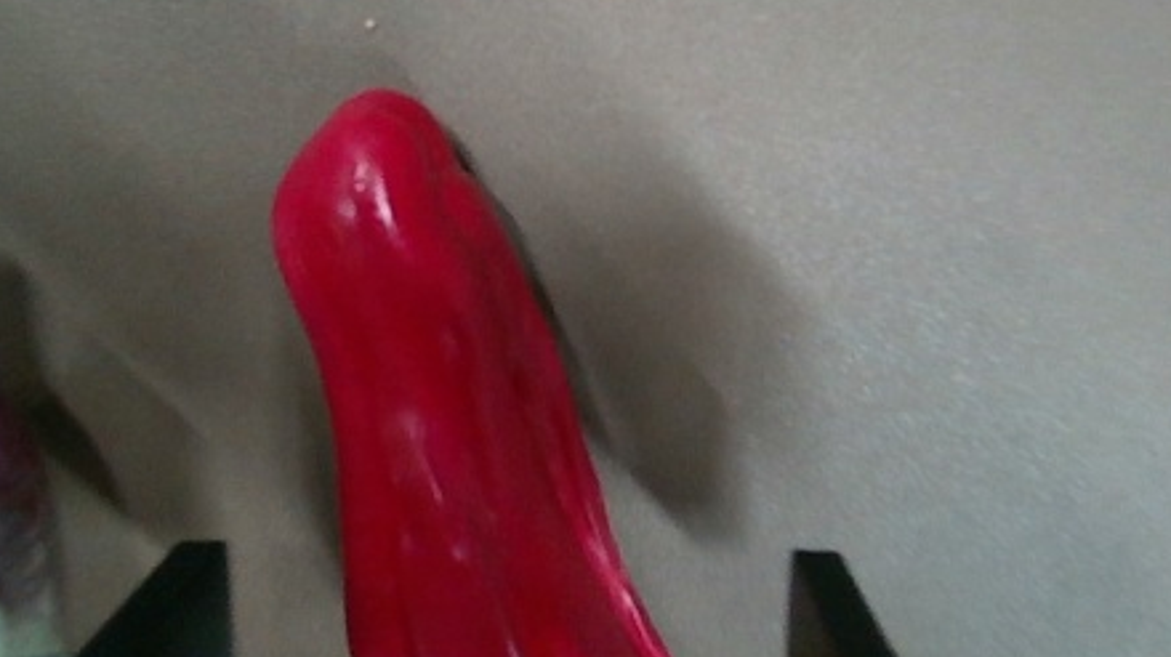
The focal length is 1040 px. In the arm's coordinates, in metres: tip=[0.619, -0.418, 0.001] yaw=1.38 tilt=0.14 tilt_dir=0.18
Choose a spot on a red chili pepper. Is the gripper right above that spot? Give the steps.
Red chili pepper: pixel (472, 512)
Going straight down, the gripper lands at: (510, 616)
Offset right in the picture ≈ -0.004 m
Offset up in the picture ≈ 0.034 m
Picture right, in the arm's axes = (cos(yaw), sin(yaw)) = (cos(1.38), sin(1.38)) = (0.190, 0.982)
Picture up, in the arm's axes = (-sin(yaw), cos(yaw)) = (-0.982, 0.190)
Move = offset right × picture right + offset up × picture up = -0.004 × (0.190, 0.982) + 0.034 × (-0.982, 0.190) = (-0.034, 0.003) m
Target = tip + move = (0.619, -0.418) + (-0.034, 0.003) = (0.585, -0.415) m
Length of the move = √((-0.034)² + 0.003²) = 0.034 m
Lined up (within 0.02 m)? 0.034 ≥ 0.02, so no
